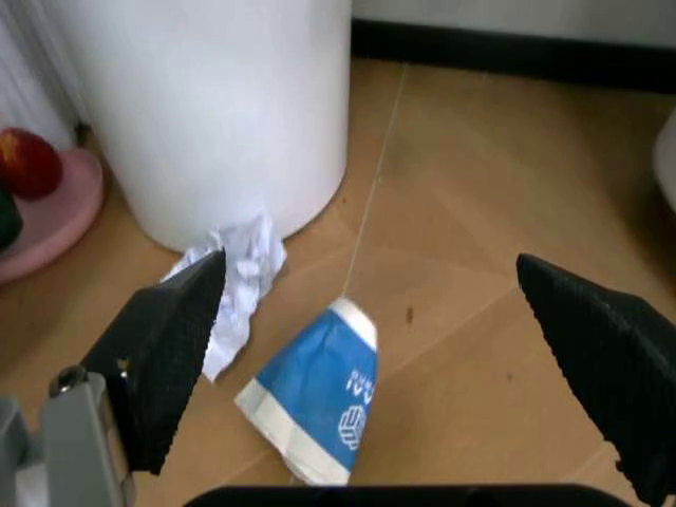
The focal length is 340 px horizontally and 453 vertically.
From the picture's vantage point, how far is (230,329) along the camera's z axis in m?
0.346

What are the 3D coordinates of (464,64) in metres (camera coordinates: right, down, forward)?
(0.266, -0.294, 0.696)

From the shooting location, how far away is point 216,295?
0.115 meters

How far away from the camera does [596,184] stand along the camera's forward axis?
1.624 ft

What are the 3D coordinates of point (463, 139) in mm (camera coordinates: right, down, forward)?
(213, -144, 564)

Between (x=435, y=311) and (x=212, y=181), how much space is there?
27.2 cm

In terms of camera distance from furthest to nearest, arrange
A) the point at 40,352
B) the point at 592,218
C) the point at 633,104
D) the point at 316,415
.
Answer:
the point at 633,104 > the point at 592,218 > the point at 40,352 > the point at 316,415

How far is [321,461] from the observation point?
0.922 feet

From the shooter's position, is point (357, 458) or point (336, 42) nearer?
point (357, 458)

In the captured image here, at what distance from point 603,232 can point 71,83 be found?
82.2 cm

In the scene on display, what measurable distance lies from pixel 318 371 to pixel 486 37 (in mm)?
629

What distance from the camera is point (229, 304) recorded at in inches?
13.98

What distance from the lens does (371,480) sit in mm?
298

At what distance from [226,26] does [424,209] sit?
0.306 meters

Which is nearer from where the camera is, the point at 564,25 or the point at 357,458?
the point at 357,458

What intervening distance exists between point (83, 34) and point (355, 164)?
355 millimetres

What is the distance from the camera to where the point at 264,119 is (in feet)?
1.153

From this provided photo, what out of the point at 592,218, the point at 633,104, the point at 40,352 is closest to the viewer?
the point at 40,352

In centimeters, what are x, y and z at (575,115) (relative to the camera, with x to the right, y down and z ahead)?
(42.1, -18.4, 59.0)

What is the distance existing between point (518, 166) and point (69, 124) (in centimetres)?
73.8

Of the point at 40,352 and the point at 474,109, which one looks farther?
the point at 474,109

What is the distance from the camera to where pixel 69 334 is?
39.0cm

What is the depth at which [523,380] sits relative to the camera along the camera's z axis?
13.47 inches
